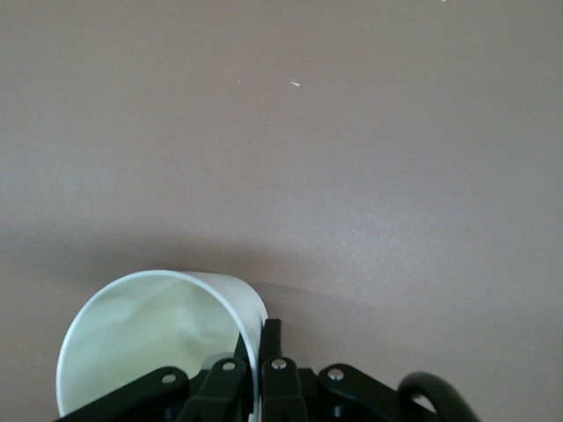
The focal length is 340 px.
Compute the depth of the surface at (95,205) in camera coordinates. Measure in millimetres. Number only.
Answer:
228
Compute the depth of the surface at (110,99) in camera coordinates. Measure in millimetres. Number only.
Answer:
236
Compute the depth of the surface at (26,367) in camera coordinates. Measure in millimetres. Number only.
Answer:
216
Compute the depth of the surface at (208,90) in camera coordinates. Measure in millimetres. Number only.
Answer:
237
Compute the depth of the surface at (244,235) in camera coordinates. Measure in millimetres. Number only.
Answer:
226
